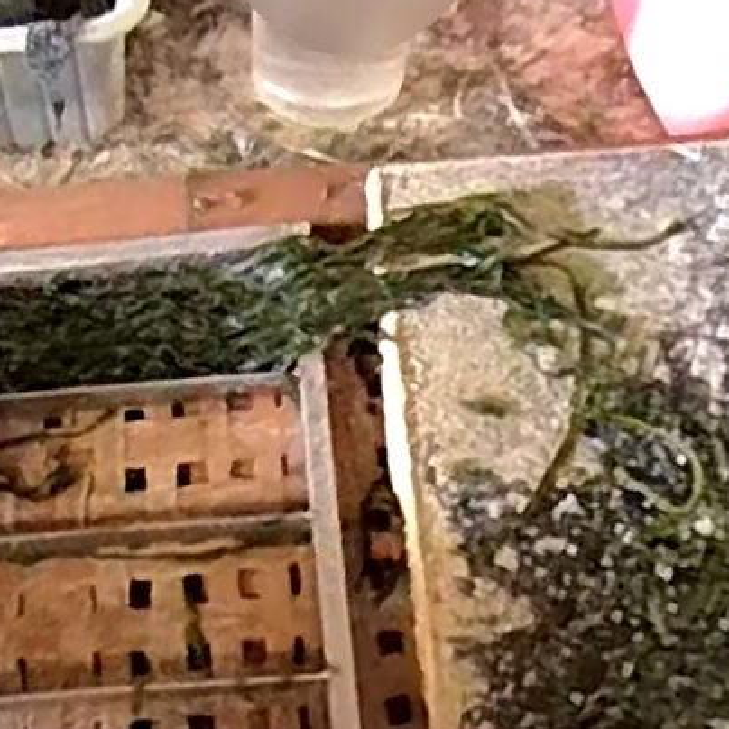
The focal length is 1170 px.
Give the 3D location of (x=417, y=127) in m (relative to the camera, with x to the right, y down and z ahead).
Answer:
(0.028, -0.129, 0.654)

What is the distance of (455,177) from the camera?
52.1 cm

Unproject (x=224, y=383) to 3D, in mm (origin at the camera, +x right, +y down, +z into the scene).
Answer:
(-59, 8, 493)

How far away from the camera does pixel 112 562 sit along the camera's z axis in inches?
18.48

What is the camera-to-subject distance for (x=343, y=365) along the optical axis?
0.51m

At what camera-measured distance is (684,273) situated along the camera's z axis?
1.655ft

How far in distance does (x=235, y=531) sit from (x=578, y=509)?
137mm

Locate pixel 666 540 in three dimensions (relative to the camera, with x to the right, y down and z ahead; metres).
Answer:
(0.113, 0.067, 0.455)

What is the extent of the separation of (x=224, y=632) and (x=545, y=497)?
0.14m

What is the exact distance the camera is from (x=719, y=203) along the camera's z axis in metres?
0.52

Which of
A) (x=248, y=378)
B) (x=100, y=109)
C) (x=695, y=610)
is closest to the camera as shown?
(x=695, y=610)

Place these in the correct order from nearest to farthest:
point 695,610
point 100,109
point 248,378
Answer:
point 695,610 < point 248,378 < point 100,109

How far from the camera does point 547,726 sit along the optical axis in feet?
1.41

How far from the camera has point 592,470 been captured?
0.47m

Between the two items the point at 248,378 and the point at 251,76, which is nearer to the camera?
the point at 248,378

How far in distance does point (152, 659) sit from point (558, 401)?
19.3 cm

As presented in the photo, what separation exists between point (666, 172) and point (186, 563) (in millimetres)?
263

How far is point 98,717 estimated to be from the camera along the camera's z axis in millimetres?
447

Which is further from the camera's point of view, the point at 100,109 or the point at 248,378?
the point at 100,109

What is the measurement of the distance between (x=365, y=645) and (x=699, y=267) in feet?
0.68

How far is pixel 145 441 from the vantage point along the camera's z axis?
1.619 ft

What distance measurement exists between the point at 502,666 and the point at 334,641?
6.3 centimetres

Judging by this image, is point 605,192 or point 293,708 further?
point 605,192
